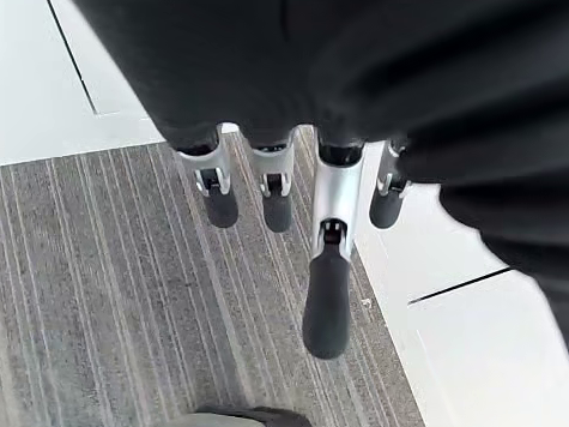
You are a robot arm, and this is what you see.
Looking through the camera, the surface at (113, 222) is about 24.9 inches away.
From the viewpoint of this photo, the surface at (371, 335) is 24.8 inches away.
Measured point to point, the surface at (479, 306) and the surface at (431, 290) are 3.4 inches apart.
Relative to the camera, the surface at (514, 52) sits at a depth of 1.8 inches.
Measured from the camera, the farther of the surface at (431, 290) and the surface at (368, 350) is the surface at (368, 350).
